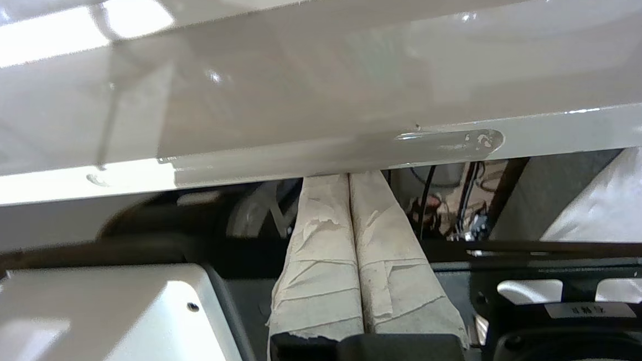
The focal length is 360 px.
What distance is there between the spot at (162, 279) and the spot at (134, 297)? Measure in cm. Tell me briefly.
Just about 2.5 cm.
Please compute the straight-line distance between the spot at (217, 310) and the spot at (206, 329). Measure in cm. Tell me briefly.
Around 1.7 cm.
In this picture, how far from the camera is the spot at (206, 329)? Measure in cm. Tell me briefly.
Approximately 29.7 cm.
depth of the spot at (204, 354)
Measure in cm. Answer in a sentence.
The depth is 30.1 cm.
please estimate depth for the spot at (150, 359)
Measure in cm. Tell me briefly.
Somewhere near 25.7 cm.
